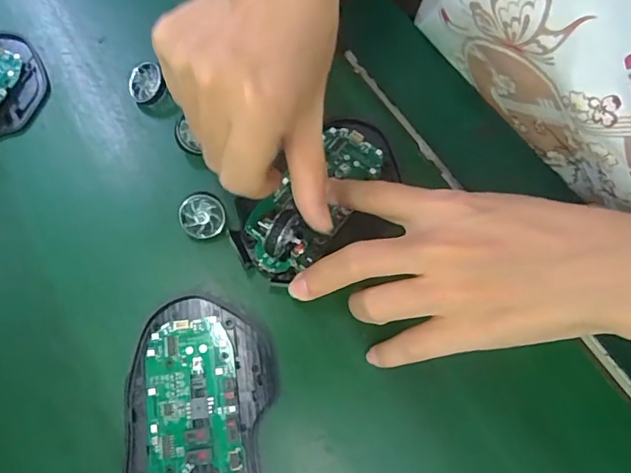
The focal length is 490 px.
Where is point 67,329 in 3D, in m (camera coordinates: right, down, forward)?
(-0.136, 0.051, 0.257)

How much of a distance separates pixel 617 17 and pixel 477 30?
65mm

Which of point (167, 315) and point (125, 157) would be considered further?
point (125, 157)

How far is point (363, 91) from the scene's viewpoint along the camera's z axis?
0.349m

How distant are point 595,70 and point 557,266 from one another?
8.9cm

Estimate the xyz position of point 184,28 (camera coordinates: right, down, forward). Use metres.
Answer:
(-0.054, -0.086, 0.195)

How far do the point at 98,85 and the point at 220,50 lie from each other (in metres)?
0.157

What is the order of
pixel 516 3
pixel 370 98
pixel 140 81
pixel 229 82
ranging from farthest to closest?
pixel 370 98
pixel 140 81
pixel 516 3
pixel 229 82

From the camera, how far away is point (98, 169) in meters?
0.290

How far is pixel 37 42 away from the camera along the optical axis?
1.023 feet

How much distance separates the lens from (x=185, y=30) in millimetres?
195

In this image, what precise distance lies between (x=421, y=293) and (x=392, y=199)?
0.166 ft

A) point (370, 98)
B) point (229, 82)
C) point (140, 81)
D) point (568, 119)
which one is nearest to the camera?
point (229, 82)

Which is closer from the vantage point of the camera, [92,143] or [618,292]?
[618,292]

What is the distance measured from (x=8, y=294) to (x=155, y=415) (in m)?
0.113

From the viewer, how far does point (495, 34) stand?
0.245 m

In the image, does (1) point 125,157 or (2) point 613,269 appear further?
(1) point 125,157

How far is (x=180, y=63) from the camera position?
0.192m

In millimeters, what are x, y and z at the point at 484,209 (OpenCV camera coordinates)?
(74, -12, 220)

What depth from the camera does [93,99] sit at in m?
0.303

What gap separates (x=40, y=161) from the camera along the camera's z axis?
0.287 metres

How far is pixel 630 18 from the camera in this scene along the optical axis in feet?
0.668
